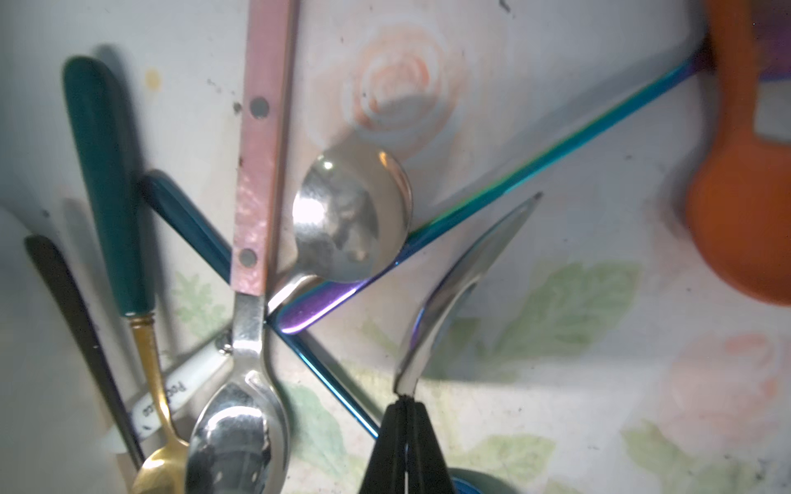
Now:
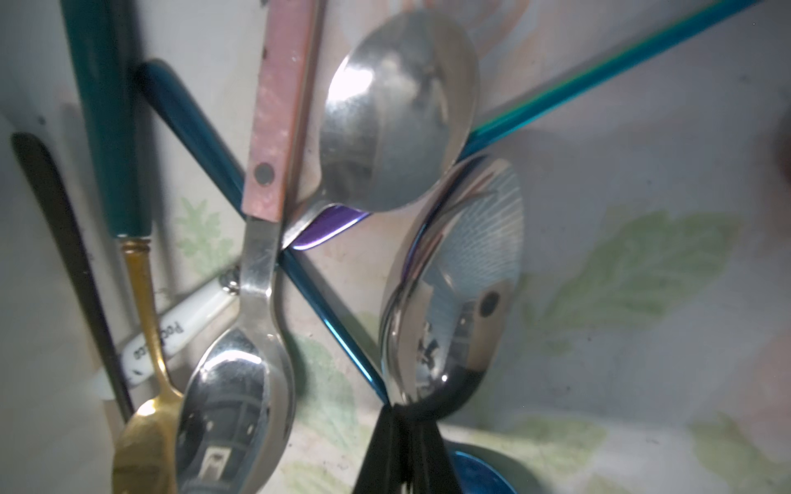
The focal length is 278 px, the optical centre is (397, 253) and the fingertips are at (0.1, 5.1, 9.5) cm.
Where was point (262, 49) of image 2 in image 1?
[238, 156]
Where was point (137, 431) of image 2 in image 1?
[147, 478]
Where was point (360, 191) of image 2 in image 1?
[329, 264]
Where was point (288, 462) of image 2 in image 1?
[288, 492]
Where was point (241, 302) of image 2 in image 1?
[235, 361]
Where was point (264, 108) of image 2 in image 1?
[244, 204]
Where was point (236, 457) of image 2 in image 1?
out of view
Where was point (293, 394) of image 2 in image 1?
[287, 433]
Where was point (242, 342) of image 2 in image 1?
[237, 394]
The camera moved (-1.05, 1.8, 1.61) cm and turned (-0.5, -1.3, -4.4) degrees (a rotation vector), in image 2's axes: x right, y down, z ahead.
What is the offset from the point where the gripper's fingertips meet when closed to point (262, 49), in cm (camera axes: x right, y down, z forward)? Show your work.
Match in image 1: (238, 156)
Lens distortion: small
Without the rotation = (238, 156) rotated by (0.5, 1.3, 4.4) degrees = (254, 143)
Shift in y = 143 - 49 = 94 px
Pixels from centre = 143 - 253 = -110 px
Depth = (focal length * move down - pixels from centre * move ahead) / shift = (278 * 1.8 - (-110) * 1.61) / 94 = (500.4 - (-177.1)) / 94 = 677.5 / 94 = 7.2 cm
Right of the camera: about -3.5 cm
Down from the camera: about -5.0 cm
From the fingertips = (right, down, depth) - fingertips = (-3.5, -5.0, 7.2) - (0.1, 5.1, 9.5) = (-3.6, -10.1, -2.3) cm
Between the fingers? no
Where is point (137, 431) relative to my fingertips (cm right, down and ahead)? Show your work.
Match in image 1: (147, 478)
Lens distortion: small, but non-square pixels can throw off triangulation
Estimated depth: about 9.7 cm
Right of the camera: about -9.2 cm
Down from the camera: about 5.8 cm
From the fingertips = (right, down, depth) - fingertips = (-9.2, 5.8, 9.7) - (0.1, 5.1, 9.5) = (-9.3, 0.7, 0.2) cm
Between the fingers? no
